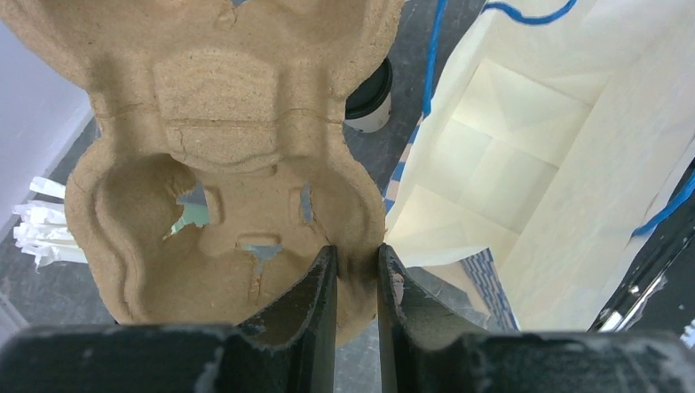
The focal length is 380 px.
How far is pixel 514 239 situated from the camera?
458 mm

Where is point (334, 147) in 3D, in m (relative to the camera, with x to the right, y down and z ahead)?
(-0.004, -0.015, 0.119)

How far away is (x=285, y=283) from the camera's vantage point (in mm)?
163

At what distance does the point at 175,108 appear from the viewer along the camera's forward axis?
11.1 cm

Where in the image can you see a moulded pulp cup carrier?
(238, 123)

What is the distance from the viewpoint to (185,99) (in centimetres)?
11.0

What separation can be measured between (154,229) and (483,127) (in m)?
0.429

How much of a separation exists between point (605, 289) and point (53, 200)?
458 mm

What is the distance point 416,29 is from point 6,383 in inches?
22.05

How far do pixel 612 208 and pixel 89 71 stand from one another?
0.939ft

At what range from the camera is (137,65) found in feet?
0.356

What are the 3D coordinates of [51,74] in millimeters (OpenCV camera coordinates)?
(-432, -177, 578)

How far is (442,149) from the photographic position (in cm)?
49.2

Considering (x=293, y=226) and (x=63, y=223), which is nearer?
(x=293, y=226)

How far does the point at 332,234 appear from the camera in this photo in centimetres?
14.7

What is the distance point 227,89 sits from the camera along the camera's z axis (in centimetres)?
10.9

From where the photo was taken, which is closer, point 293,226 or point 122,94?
point 122,94

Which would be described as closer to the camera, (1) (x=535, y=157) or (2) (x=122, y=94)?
(2) (x=122, y=94)
